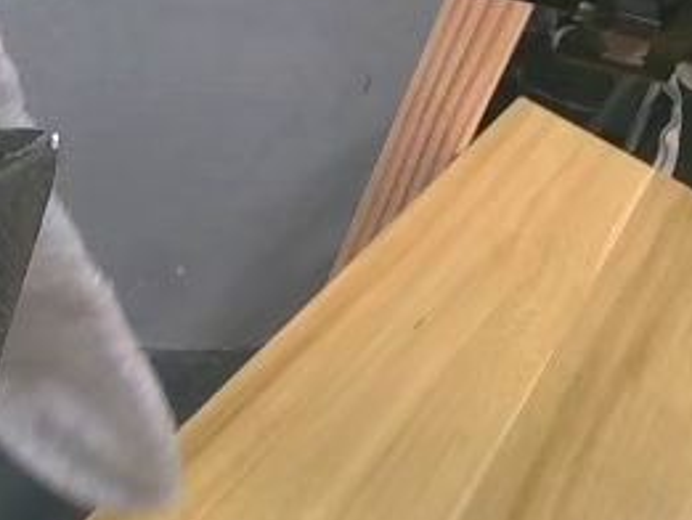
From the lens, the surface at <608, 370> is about 47.1 cm away.
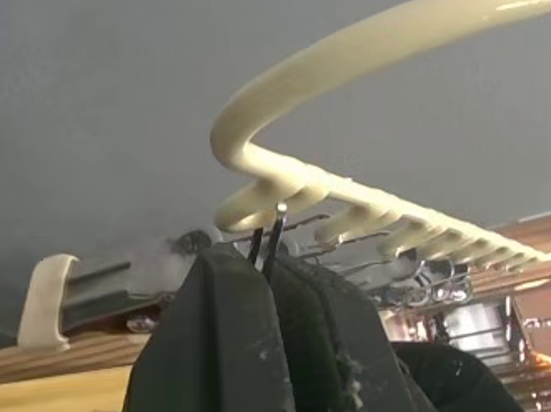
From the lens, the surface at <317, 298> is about 7.9 cm away.
